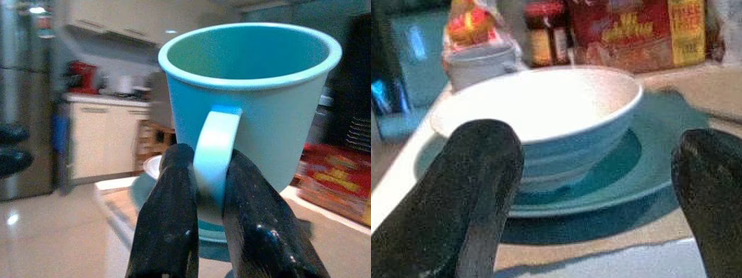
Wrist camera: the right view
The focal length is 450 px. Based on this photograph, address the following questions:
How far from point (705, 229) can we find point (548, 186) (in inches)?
8.27

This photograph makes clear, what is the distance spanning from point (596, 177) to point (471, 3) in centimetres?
34.1

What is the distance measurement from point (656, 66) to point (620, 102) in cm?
26.1

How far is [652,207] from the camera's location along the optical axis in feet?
0.97

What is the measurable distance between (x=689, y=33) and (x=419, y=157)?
0.39 m

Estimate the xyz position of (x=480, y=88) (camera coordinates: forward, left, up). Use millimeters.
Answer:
(380, 65, 43)

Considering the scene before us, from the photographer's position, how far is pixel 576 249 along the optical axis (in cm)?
26.8

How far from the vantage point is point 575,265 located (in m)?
0.26

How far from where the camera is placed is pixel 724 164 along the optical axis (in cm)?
8.2

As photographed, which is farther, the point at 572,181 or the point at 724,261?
the point at 572,181

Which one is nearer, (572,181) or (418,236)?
(418,236)

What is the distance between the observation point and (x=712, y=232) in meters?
0.09

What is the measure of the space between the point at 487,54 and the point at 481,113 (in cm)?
15.9

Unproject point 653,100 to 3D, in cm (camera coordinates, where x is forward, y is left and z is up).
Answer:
(39.9, -8.7, 3.5)

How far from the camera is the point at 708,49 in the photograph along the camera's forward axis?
59.0 cm

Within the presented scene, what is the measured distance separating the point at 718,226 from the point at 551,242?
0.20 meters

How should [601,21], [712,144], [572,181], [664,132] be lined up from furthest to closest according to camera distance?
[601,21]
[664,132]
[572,181]
[712,144]

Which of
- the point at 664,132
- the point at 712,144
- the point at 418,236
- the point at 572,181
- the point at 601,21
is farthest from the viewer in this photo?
the point at 601,21

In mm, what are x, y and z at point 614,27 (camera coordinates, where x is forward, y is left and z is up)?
(562, -74, 144)

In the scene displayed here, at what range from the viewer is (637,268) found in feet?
0.87

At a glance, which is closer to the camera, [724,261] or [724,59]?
[724,261]

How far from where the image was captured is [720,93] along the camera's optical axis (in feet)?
1.58

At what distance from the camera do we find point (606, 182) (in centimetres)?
32.0
